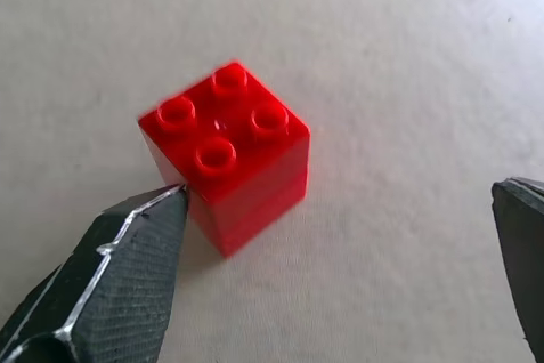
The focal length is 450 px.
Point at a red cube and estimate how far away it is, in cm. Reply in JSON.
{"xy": [224, 137], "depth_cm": 10.8}
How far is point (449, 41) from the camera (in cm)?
18.3
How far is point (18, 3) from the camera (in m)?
0.179
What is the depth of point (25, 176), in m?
0.141
